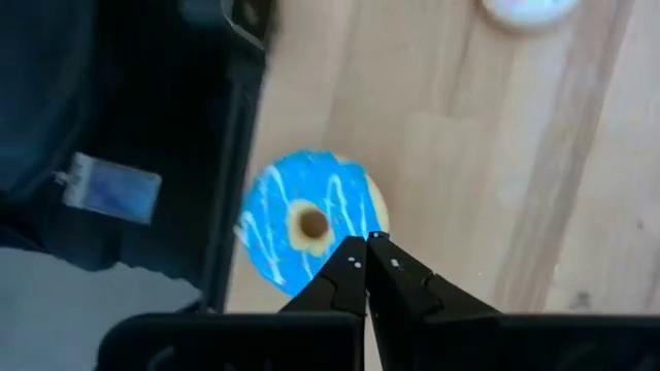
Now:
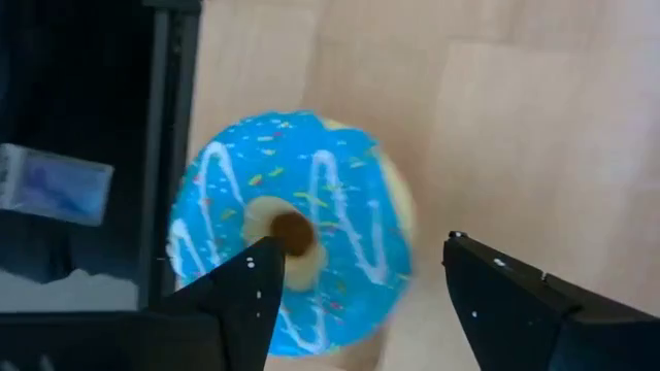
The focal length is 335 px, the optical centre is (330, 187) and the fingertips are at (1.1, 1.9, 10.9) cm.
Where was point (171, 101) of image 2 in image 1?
[239, 137]
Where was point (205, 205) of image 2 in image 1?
[266, 204]
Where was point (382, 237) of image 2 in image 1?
[365, 225]
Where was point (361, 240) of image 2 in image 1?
[354, 226]
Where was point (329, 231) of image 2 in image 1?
[336, 221]
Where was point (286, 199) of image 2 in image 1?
[313, 201]
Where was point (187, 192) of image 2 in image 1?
[254, 195]
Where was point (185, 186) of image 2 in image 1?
[252, 191]
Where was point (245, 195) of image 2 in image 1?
[289, 198]
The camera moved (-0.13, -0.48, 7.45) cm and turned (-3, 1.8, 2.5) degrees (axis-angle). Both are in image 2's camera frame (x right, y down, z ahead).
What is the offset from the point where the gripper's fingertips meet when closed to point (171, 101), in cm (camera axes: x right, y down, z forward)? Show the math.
Match in image 1: (239, 137)
Lens distortion: small
Without the rotation = (239, 137) rotated by (3, -1.8, -2.5) degrees = (224, 123)
Parallax in x = 224 − 171 = 53 px
Pixels from centre = 224 − 330 = -106 px
Depth = (focal length × move right − pixels from centre × move ahead) ÷ parallax = (335 × (-0.13) − (-106) × 7.45) ÷ 53 = (-43.55 − (-789.7)) ÷ 53 = 746.15 ÷ 53 = 14.1 cm
Right of the camera = (x − centre x) × depth ÷ focal length = (171 − 330) × 14.1 ÷ 335 = -6.7 cm
Down from the camera = (y − centre y) × depth ÷ focal length = (101 − 187) × 14.1 ÷ 335 = -3.6 cm
From the fingertips = (right, down, depth) − fingertips = (-6.7, -3.6, 14.1) − (1.1, 1.9, 10.9) = (-7.8, -5.5, 3.2) cm
Between the fingers? no
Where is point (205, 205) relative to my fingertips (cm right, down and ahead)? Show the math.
Match in image 1: (266, 204)
Lens distortion: small
Without the rotation = (266, 204) rotated by (3, -1.8, -2.5) degrees = (256, 190)
Parallax in x = 256 − 205 = 51 px
Pixels from centre = 256 − 330 = -74 px
Depth = (focal length × move right − pixels from centre × move ahead) ÷ parallax = (335 × (-0.13) − (-74) × 7.45) ÷ 51 = (-43.55 − (-551.3)) ÷ 51 = 507.75 ÷ 51 = 10.0 cm
Right of the camera = (x − centre x) × depth ÷ focal length = (205 − 330) × 10.0 ÷ 335 = -3.7 cm
Down from the camera = (y − centre y) × depth ÷ focal length = (205 − 187) × 10.0 ÷ 335 = 0.5 cm
From the fingertips = (right, down, depth) − fingertips = (-3.7, 0.5, 10.0) − (1.1, 1.9, 10.9) = (-4.8, -1.4, -0.9) cm
Between the fingers? maybe
